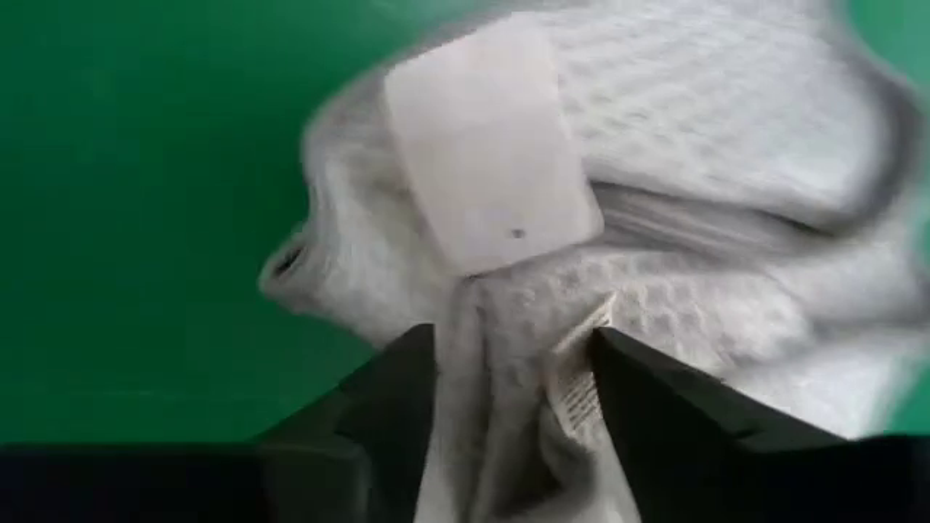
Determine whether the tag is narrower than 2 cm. No.
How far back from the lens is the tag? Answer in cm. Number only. 11.6
